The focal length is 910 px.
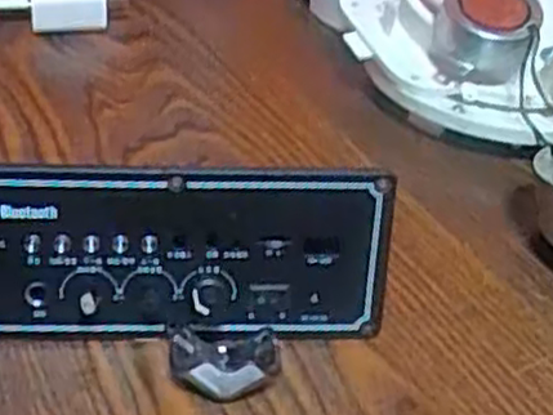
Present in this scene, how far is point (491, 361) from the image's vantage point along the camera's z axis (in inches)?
13.13

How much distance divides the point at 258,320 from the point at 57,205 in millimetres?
82

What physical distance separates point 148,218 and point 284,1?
270 mm

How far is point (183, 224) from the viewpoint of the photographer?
0.306m

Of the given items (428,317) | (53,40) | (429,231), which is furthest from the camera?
(53,40)

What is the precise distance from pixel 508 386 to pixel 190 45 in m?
0.252

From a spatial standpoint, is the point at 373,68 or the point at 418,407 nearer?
the point at 418,407

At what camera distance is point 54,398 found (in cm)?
30.2

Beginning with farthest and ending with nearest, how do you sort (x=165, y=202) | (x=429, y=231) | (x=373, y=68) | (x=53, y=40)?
(x=53, y=40), (x=373, y=68), (x=429, y=231), (x=165, y=202)

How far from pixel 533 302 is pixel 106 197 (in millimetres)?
172

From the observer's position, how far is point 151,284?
314mm

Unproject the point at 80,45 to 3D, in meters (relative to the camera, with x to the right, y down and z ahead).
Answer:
(-0.108, -0.089, 0.492)

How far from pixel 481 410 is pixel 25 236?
6.51 inches

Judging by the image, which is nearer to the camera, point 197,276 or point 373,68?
point 197,276

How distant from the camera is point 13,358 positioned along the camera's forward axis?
0.317 m

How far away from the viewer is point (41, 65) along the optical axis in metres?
0.483

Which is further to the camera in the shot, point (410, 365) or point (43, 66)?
point (43, 66)

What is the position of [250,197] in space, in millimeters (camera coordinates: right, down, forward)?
(-9, -3, 308)

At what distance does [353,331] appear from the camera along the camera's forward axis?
332 mm

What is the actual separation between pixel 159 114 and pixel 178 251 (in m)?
0.148

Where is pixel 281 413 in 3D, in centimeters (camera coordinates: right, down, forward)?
(0.2, 6.8, 30.6)

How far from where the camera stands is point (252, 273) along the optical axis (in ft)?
1.043

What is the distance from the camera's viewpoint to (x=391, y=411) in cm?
30.9
